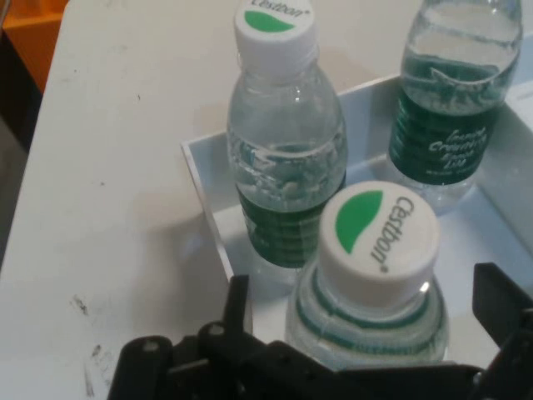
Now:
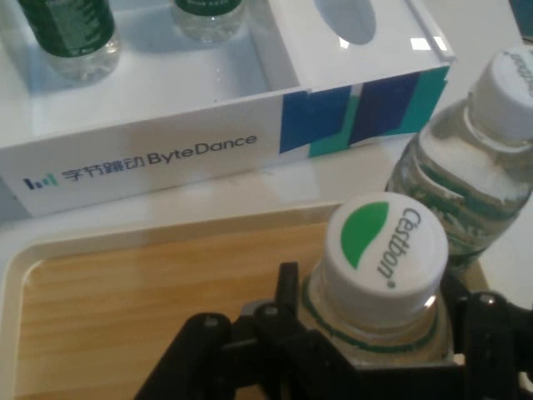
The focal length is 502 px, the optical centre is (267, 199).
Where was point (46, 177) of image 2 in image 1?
out of view
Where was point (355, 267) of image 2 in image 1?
moved
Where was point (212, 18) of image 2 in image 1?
[453, 185]
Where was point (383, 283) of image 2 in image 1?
moved
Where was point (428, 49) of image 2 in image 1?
out of view
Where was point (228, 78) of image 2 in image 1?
[480, 254]
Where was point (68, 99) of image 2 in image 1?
hidden
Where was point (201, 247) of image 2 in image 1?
out of view
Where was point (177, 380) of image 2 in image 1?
on the gripper
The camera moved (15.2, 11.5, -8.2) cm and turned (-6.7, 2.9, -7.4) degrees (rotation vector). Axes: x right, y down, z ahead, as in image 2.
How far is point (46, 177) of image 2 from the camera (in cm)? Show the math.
Same point in image 1: out of view, so can't triangulate
Depth ≈ 32.6 cm
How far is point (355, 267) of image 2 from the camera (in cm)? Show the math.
Same point in image 1: it moved, so can't triangulate
Depth ≈ 13.9 cm
